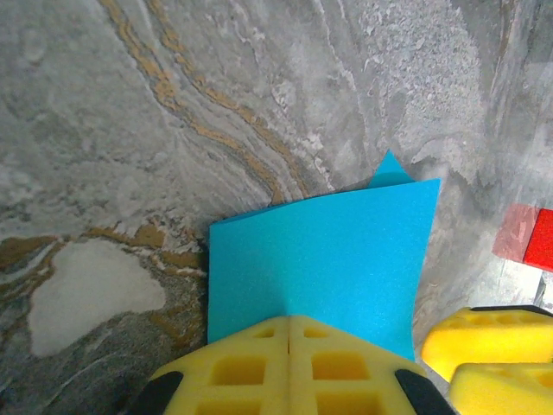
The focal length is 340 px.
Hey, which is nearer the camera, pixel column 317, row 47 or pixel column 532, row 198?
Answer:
pixel column 317, row 47
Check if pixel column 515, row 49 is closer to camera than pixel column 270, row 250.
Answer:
No.
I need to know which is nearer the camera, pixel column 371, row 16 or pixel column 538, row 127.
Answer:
pixel column 371, row 16
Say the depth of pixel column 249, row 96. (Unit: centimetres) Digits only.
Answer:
6.8
